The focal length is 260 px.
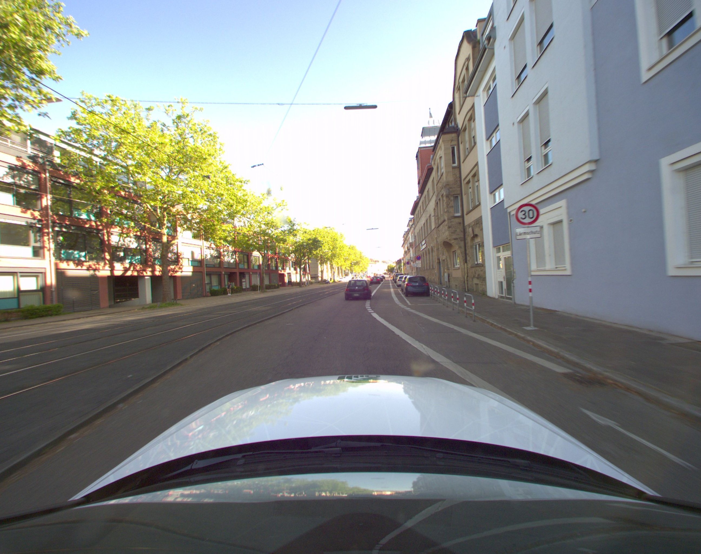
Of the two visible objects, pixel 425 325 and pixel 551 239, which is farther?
pixel 551 239

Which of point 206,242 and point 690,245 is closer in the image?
point 690,245

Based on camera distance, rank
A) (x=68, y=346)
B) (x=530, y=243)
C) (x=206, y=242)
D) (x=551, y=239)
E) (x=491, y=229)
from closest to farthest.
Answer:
(x=68, y=346) < (x=551, y=239) < (x=530, y=243) < (x=491, y=229) < (x=206, y=242)

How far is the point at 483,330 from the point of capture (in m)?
6.91

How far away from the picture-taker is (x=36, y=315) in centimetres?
1595

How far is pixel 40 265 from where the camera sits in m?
17.5

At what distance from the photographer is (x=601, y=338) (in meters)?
5.27

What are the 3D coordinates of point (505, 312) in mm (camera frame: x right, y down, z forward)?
(5253, 1271, 9215)

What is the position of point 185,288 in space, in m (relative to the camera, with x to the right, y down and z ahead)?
(-19.44, 1.47, 30.00)

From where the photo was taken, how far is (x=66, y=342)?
7.36 metres

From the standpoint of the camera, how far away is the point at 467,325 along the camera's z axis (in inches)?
300

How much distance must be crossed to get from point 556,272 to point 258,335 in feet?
30.9

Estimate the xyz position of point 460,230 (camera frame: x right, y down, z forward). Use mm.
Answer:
(7552, -3160, 18842)

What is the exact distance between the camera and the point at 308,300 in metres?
16.5

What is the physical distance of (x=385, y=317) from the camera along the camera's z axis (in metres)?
9.58

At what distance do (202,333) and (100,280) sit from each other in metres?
21.6

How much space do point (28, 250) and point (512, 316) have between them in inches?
1100

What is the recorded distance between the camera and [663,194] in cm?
513

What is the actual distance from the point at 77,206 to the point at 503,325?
30.7 metres

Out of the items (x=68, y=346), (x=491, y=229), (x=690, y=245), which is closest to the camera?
(x=690, y=245)

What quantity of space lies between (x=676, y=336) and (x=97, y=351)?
11.8 meters

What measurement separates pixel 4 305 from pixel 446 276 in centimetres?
3096

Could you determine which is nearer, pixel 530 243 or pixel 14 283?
pixel 530 243
